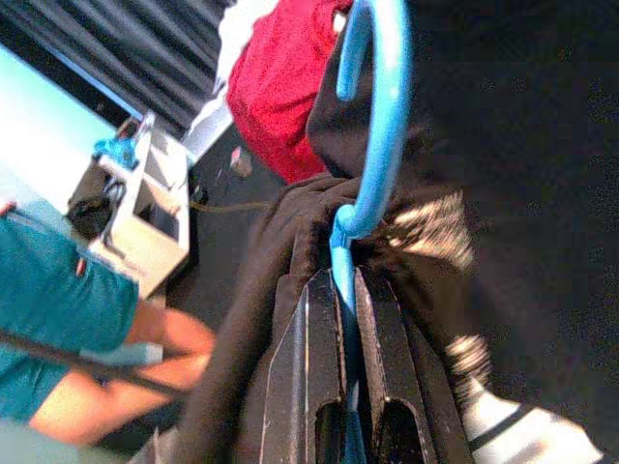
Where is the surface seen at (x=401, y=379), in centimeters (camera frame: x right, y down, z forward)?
(1.5, 2.5, 6.3)

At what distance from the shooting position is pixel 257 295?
0.357 feet

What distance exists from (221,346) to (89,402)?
979 mm

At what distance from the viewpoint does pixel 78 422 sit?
85.6cm

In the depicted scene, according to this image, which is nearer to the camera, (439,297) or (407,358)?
(407,358)

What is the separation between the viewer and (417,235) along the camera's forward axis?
120 millimetres

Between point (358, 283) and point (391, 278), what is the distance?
0.075ft

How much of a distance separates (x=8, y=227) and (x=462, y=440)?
98.5 cm

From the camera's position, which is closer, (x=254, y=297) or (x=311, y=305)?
(x=311, y=305)

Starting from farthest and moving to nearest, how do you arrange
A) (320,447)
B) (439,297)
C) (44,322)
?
1. (44,322)
2. (439,297)
3. (320,447)

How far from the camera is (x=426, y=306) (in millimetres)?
103

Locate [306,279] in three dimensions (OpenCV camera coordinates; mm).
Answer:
(-1, 14, 100)

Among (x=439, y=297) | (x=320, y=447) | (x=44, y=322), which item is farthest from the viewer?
(x=44, y=322)

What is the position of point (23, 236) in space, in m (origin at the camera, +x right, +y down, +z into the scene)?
(-0.600, 0.022, 0.814)

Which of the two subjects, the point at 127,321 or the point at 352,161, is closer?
the point at 352,161

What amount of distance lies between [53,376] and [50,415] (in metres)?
0.078

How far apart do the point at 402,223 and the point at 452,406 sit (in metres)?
0.070

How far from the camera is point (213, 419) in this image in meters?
0.095

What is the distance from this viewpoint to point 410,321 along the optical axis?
0.250 feet

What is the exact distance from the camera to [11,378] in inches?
31.37

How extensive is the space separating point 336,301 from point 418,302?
3.3 centimetres

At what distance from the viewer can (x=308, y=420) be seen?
0.057 metres

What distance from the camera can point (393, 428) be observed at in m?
0.061
